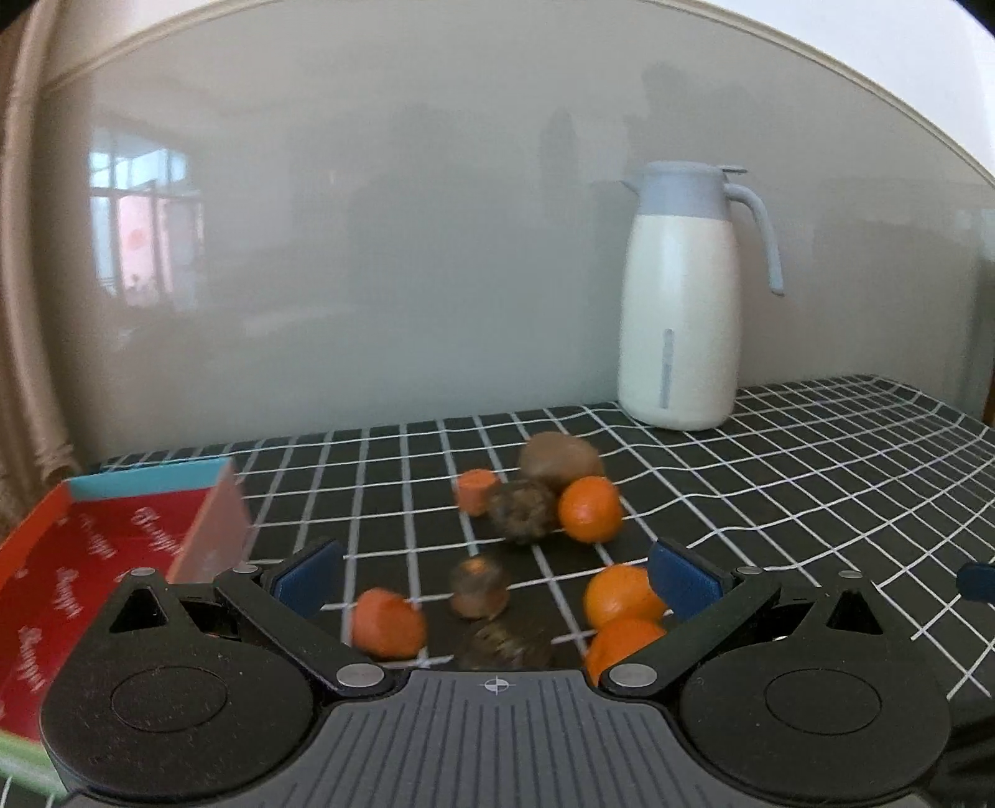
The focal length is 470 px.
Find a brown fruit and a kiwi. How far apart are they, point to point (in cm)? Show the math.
Brown fruit: pixel (522, 509), depth ≈ 28.3 cm
Kiwi: pixel (559, 460), depth ≈ 31.7 cm
Difference across the image ≈ 3.8 cm
Depth difference = 31.7 - 28.3 = 3.4 cm
Total distance = √(difference across the image² + depth difference²) = √(3.8² + 3.4²) = 5.1 cm
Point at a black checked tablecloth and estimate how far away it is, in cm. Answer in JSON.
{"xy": [808, 472], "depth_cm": 34.7}
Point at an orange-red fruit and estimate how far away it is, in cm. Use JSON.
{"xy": [388, 624], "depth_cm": 19.7}
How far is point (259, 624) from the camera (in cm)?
7.1
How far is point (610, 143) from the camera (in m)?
0.444
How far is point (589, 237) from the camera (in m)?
0.480
